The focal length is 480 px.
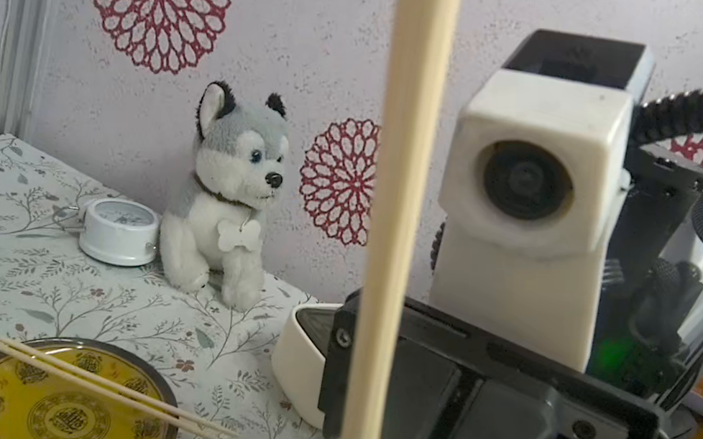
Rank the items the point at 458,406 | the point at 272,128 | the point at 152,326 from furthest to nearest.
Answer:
the point at 272,128
the point at 152,326
the point at 458,406

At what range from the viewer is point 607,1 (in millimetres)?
591

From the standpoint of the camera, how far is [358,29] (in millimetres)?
647

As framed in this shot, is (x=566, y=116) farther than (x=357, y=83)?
No

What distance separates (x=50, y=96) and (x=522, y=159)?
0.82m

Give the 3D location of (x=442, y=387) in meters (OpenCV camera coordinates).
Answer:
(0.024, 0.043, 0.129)

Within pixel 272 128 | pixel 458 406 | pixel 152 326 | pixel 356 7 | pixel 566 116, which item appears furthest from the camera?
pixel 356 7

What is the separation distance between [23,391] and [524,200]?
0.39 metres

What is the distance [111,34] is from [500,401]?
0.76 m

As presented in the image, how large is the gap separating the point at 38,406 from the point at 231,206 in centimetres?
27.0

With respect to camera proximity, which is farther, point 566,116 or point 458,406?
point 458,406

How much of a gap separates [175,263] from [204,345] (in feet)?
0.36

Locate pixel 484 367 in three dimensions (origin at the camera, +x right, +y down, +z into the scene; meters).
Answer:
(0.037, 0.039, 0.132)

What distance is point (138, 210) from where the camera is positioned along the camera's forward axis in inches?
23.27

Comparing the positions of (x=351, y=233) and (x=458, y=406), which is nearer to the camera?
(x=458, y=406)

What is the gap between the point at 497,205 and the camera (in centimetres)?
11.4

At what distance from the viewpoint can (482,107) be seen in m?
0.11

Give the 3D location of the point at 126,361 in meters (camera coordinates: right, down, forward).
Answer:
(-0.194, 0.115, 0.405)

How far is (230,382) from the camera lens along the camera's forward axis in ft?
1.50

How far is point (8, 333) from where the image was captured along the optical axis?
1.293 feet

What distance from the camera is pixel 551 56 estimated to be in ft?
0.39

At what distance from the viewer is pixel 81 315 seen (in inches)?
17.69

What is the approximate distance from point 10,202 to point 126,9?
0.980 ft
